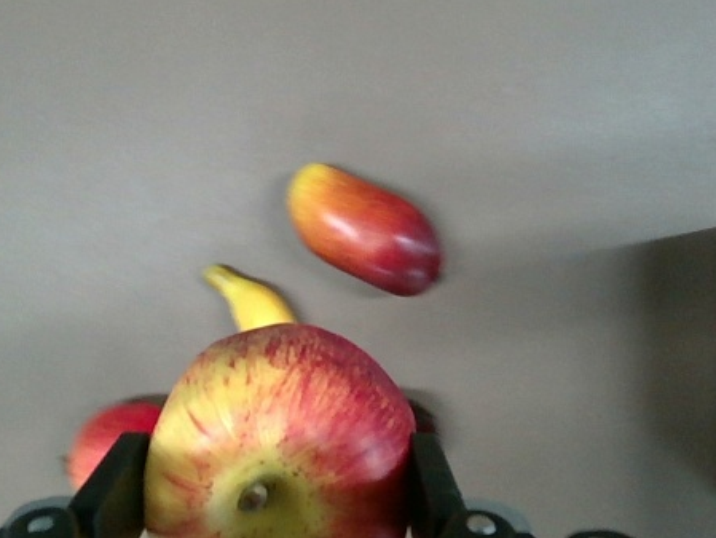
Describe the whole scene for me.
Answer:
Several pieces of fruit sit against a plain grey surface, with a red and yellow apple up front between the black gripper fingers. Part of a yellow banana and a round red item show from behind it, and an oblong fruit shading from yellow to dark red lies beyond. A dark area is visible at the right edge.
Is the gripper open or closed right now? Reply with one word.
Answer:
Open
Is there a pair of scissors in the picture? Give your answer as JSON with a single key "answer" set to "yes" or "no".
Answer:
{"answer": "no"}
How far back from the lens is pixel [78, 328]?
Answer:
About 0.469m
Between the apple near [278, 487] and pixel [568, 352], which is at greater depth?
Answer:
Pixel [568, 352]
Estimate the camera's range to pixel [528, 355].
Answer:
About 0.481m
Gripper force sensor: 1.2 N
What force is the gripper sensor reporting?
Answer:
The gripper force sensor reads 1.2 N.
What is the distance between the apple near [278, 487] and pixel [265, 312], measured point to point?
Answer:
About 0.310m
